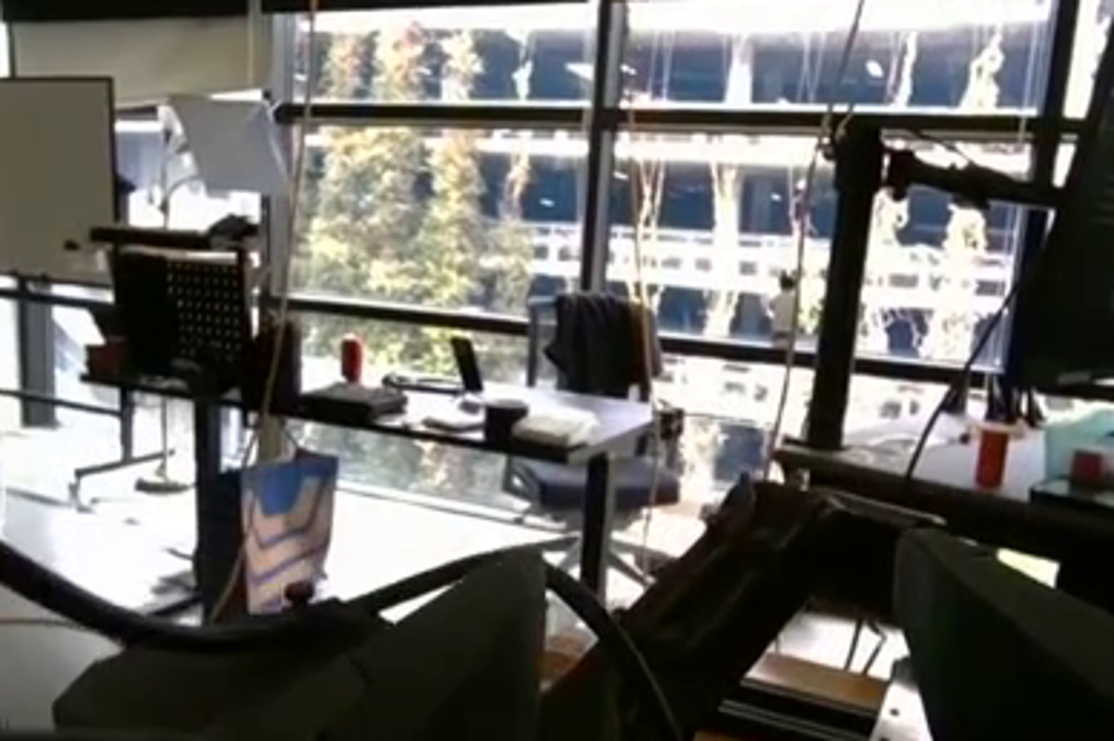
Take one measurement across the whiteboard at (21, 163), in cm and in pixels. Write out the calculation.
Physical size ≈ 72.7 cm
Edge pixels: (21, 78), (21, 274)
Size in pixels = 274 − 78 = 196 px
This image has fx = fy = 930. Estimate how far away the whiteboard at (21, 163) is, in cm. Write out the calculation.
Depth = focal length × physical size ÷ size in pixels = 930 × 72.7 ÷ 196 = 345.0 cm
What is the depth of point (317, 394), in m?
2.443
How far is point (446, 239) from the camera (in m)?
3.696
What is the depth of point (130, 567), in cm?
328.0
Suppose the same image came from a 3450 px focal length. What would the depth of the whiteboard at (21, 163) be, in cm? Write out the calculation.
Depth = focal length × physical size ÷ size in pixels = 3450 × 72.7 ÷ 196 = 1279.7 cm
